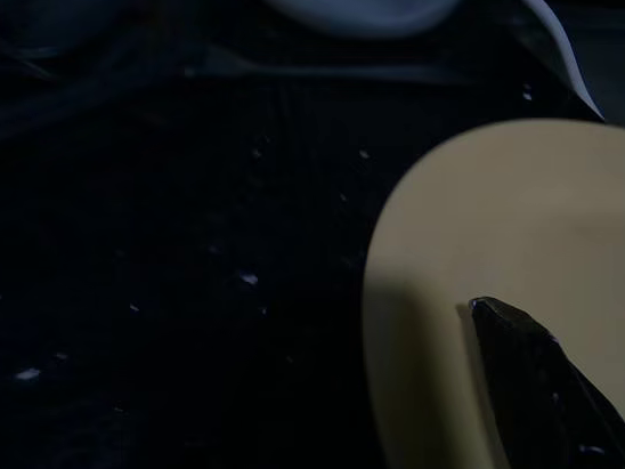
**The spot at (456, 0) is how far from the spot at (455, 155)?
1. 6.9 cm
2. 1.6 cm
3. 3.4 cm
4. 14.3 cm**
4

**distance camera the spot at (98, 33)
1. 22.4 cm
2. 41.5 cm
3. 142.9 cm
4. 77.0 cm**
1

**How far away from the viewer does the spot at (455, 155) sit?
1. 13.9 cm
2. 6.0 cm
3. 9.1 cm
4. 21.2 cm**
1

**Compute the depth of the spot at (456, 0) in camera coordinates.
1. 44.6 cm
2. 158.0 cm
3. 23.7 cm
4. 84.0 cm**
3

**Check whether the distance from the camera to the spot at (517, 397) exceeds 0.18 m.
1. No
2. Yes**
1

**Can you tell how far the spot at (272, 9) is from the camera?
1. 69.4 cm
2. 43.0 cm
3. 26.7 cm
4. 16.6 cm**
3

